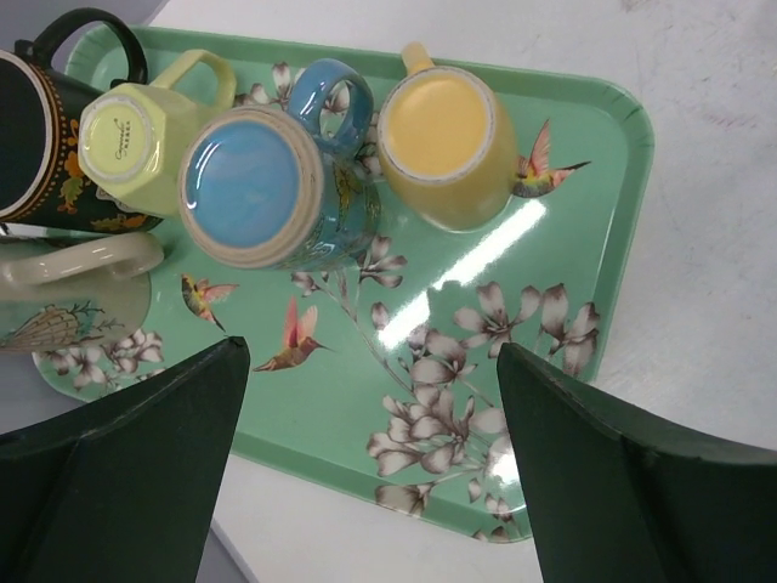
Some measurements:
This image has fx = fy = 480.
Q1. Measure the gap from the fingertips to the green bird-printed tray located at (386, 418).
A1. 21.1cm

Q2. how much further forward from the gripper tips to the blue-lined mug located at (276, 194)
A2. 10.5cm

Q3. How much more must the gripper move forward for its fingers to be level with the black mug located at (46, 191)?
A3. 14.3cm

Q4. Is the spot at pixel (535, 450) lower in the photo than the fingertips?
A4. yes

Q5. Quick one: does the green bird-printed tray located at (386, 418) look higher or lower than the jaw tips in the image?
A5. lower

